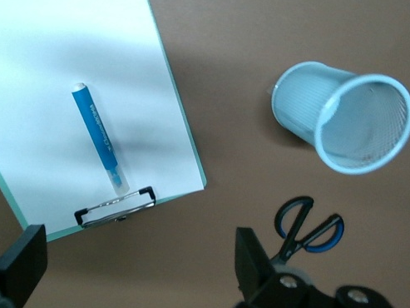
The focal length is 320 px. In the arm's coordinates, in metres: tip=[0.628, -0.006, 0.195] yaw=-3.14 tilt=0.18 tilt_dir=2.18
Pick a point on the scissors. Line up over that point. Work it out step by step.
Scissors: pixel (292, 235)
Going straight down, the gripper lands at: (135, 126)
Offset right in the picture ≈ 0.198 m
Offset up in the picture ≈ -0.154 m
Picture right, in the arm's axes = (cos(yaw), sin(yaw)) = (cos(-3.14), sin(-3.14)) = (-1.000, -0.002)
Picture up, in the arm's axes = (-sin(yaw), cos(yaw)) = (0.002, -1.000)
Move = offset right × picture right + offset up × picture up = 0.198 × (-1.000, -0.002) + (-0.154) × (0.002, -1.000) = (-0.198, 0.154) m
Goal = tip + move = (0.628, -0.006) + (-0.198, 0.154) = (0.430, 0.148) m
Length of the move = √((-0.198)² + 0.154²) = 0.251 m
Lined up before the move (within 0.02 m)? 0.251 ≥ 0.02, so no
